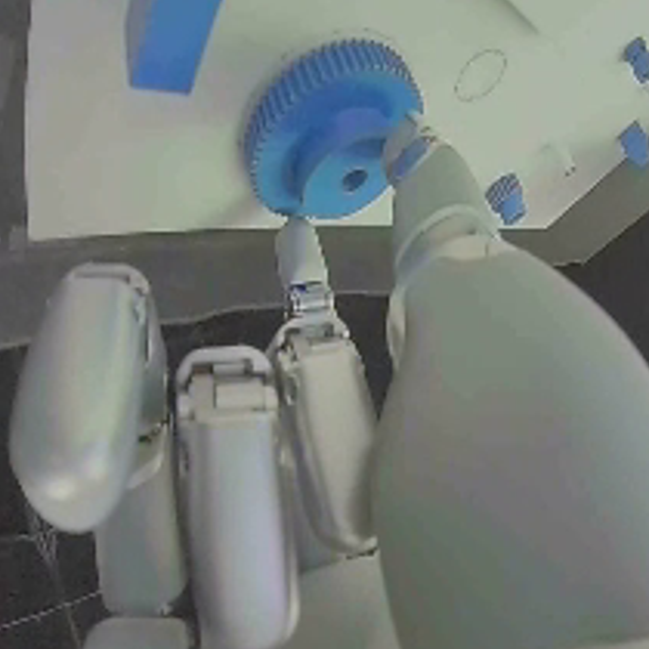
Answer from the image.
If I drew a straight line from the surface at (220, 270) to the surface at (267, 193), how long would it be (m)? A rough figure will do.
0.08 m
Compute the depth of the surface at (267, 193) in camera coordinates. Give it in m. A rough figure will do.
0.13 m
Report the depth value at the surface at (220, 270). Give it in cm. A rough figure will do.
20 cm
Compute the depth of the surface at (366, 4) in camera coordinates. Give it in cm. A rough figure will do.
10 cm
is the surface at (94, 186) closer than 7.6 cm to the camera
no
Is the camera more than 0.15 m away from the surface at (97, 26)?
no
